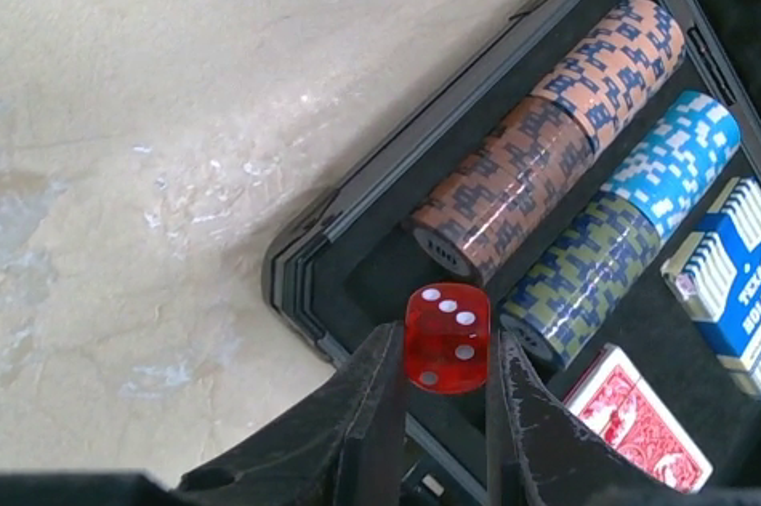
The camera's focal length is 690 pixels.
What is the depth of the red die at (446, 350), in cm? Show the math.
Physical span ≈ 2.3 cm
Opposite edges: (444, 393), (450, 284)
Span in the image = √((450 − 444)² + (393 − 284)²) = 109 px
Depth = focal length × physical span / span in the image = 690 × 2.3 / 109 = 14.6 cm
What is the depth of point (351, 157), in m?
0.288
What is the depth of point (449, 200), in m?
0.245
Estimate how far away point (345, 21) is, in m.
0.284
